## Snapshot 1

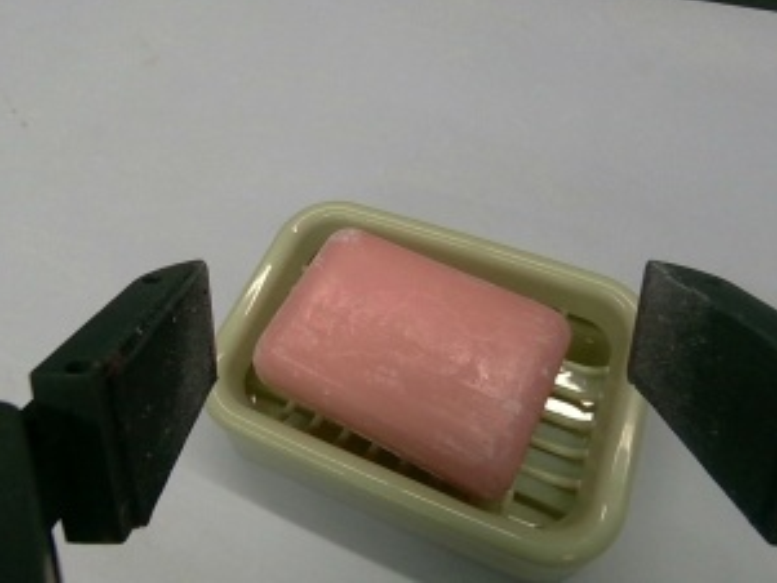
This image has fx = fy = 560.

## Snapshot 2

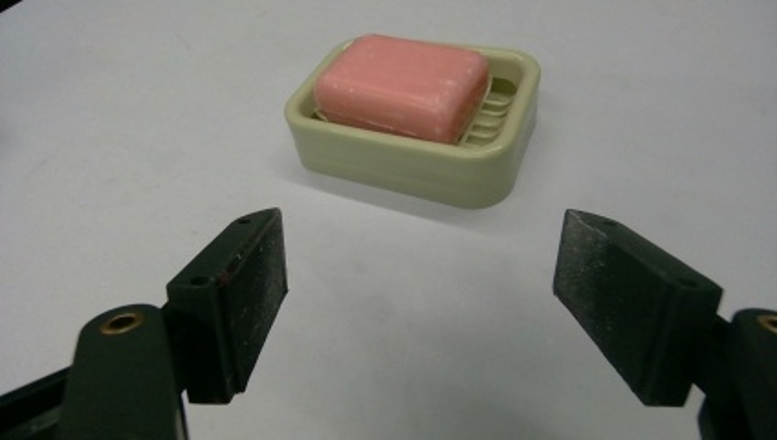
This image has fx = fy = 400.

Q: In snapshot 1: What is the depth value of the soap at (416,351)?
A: approximately 0.149 m
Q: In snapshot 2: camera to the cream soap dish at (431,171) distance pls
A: approximately 0.183 m
